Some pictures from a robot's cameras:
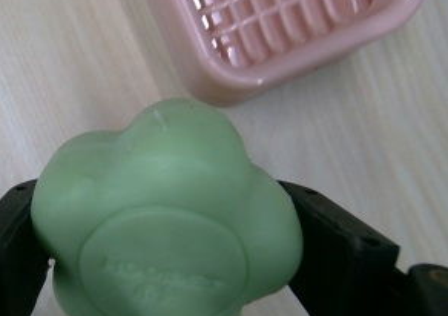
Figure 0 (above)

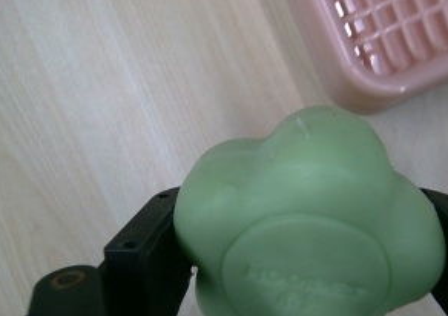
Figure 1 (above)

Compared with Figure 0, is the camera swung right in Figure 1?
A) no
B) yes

A

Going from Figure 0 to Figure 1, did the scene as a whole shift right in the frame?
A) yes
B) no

A

